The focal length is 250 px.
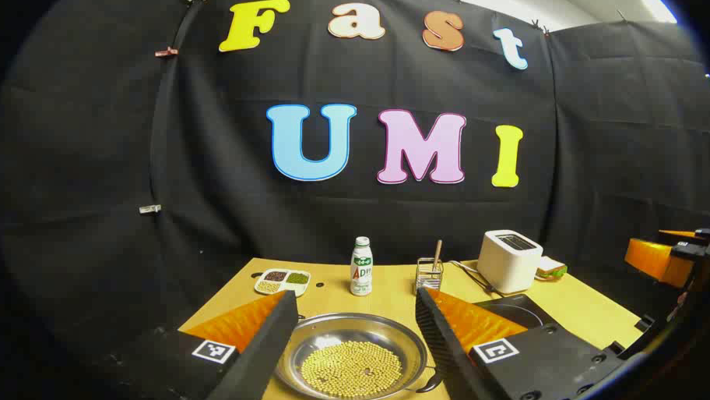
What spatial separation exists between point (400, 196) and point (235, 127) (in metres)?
0.710

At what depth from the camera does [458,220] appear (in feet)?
3.153

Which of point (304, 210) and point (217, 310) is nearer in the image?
point (217, 310)

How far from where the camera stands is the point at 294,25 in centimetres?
78.7

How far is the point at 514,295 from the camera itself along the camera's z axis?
53.3 cm

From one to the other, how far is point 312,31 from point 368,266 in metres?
1.027

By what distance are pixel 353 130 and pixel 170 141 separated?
2.566 ft

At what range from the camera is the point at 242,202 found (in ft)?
2.880

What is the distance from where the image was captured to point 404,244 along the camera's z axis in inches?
38.06

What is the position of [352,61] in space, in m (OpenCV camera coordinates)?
(-0.010, -0.612, 0.841)

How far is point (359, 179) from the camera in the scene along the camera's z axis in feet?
3.035

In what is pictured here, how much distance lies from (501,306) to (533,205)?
72.7 cm

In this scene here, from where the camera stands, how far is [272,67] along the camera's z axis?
819 mm

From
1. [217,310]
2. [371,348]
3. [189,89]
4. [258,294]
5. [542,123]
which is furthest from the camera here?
[542,123]

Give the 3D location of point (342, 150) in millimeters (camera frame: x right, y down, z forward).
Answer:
(-44, -206, 891)

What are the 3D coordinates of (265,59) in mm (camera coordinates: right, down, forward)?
(-369, -635, 811)

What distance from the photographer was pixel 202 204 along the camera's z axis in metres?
0.863

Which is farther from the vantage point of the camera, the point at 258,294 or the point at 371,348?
the point at 258,294

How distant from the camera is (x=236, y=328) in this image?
0.097m

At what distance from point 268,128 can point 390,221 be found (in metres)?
0.613

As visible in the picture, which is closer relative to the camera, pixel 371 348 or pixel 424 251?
pixel 371 348

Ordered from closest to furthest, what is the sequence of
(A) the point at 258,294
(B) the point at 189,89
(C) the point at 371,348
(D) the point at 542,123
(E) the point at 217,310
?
(C) the point at 371,348
(E) the point at 217,310
(A) the point at 258,294
(B) the point at 189,89
(D) the point at 542,123

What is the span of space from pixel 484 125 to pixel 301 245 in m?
0.941
